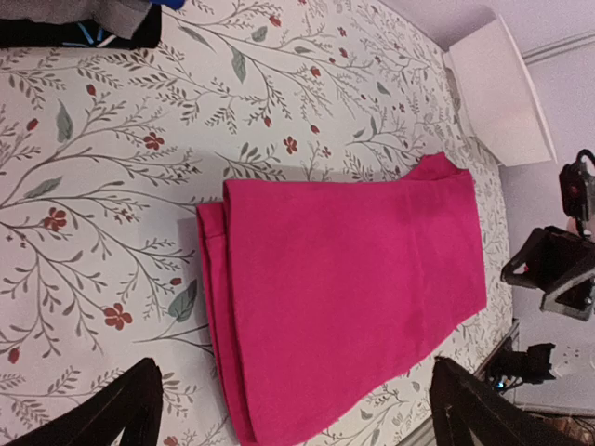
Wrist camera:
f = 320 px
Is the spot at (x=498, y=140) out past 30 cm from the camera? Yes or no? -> yes
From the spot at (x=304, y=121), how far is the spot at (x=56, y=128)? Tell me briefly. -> Around 22.4 cm.
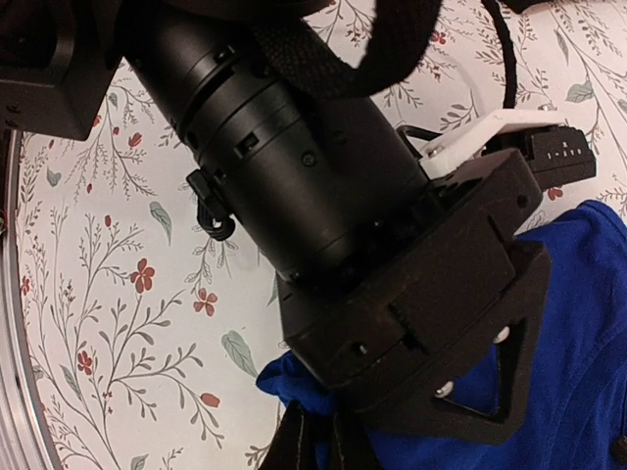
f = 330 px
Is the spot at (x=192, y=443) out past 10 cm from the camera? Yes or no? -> yes
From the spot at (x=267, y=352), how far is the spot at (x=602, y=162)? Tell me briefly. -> Around 23.9 cm.
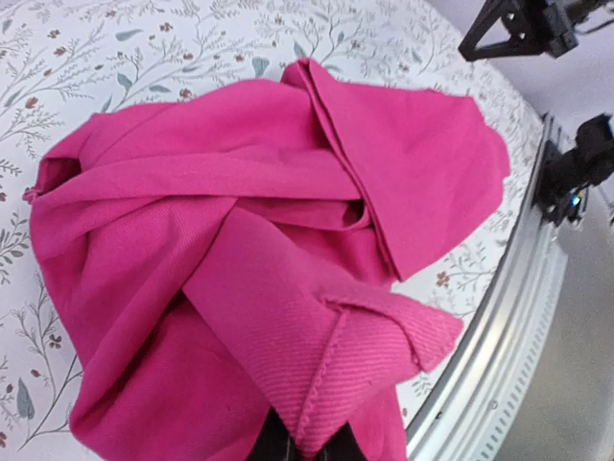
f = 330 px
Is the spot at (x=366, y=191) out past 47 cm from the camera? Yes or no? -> no
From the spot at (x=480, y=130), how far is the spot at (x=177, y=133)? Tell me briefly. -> Around 31.4 cm.
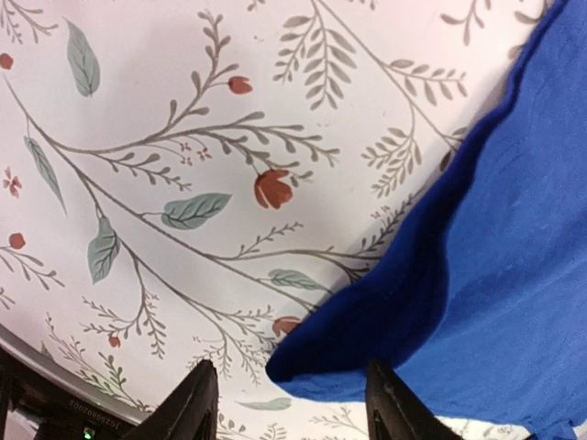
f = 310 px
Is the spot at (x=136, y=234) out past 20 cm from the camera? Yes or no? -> no
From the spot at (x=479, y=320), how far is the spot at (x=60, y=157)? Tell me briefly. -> Around 18.1 cm.
